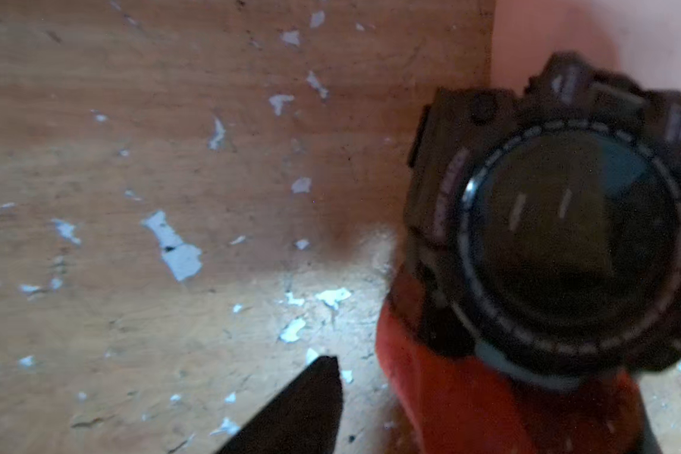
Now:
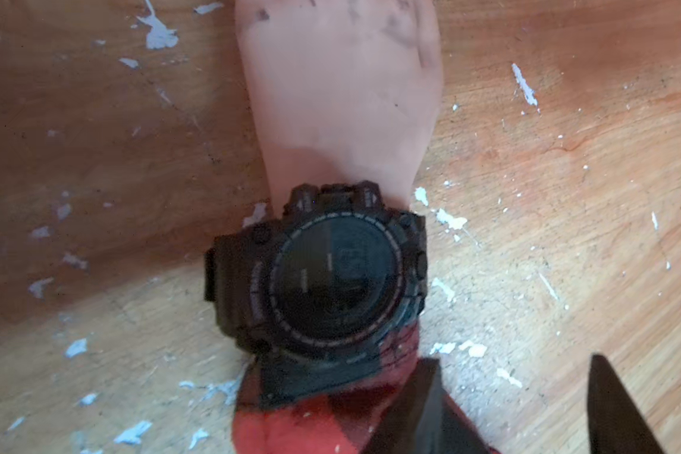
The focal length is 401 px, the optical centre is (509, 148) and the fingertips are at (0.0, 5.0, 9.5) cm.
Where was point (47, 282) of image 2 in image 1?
[288, 100]
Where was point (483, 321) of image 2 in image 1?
out of view
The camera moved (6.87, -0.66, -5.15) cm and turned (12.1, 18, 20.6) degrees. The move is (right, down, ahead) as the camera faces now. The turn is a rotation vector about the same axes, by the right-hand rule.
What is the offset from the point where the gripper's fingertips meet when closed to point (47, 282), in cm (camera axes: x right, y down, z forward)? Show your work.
Same point in image 1: (288, 100)
Lens distortion: small
Corrected for the turn = (288, 100) rotated by (-12.1, -18, -20.6) degrees = (89, 316)
Disparity in x = 89 - 47 = 42 px
Pixels from centre = 89 - 509 = -420 px
Depth = (focal length · move right - pixels from centre · move ahead) / disparity = (401 · 6.87 - (-420) · (-5.15)) / 42 = (2754.87 - 2163) / 42 = 591.87 / 42 = 14.1 cm
Right of the camera ≈ -16.3 cm
Down from the camera ≈ 4.4 cm
From the fingertips = (right, down, depth) - fingertips = (-16.3, 4.4, 14.1) - (0.0, 5.0, 9.5) = (-16.3, -0.6, 4.6) cm
If I closed now, would that point be between the fingertips? no
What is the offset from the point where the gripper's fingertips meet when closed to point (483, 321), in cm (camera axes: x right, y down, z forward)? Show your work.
Same point in image 1: out of view, so can't triangulate
Depth ≈ 21.8 cm
Right of the camera ≈ -1.4 cm
Down from the camera ≈ 8.8 cm
From the fingertips = (right, down, depth) - fingertips = (-1.4, 8.8, 21.8) - (0.0, 5.0, 9.5) = (-1.4, 3.8, 12.3) cm
If I closed now, would that point be between the fingertips? no
